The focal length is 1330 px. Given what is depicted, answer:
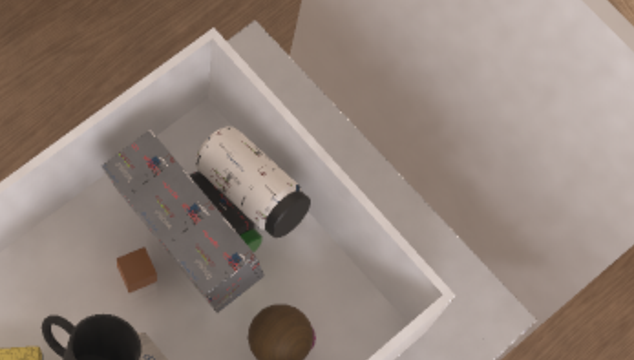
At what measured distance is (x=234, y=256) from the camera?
1.387 metres

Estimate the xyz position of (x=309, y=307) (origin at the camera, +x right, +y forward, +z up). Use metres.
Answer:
(-0.009, 1.561, -0.150)

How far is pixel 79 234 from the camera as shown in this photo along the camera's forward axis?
1.560 meters

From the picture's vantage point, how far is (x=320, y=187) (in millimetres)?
1508

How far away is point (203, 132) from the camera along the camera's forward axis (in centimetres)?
162.1

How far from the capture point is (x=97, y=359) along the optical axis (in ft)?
4.706

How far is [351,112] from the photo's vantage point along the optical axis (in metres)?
1.914

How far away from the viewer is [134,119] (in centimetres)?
150.9

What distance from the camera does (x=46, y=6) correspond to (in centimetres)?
255.8

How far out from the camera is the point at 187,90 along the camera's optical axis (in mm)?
1560

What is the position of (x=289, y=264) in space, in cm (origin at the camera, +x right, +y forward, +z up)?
(-3.3, 157.7, -10.0)
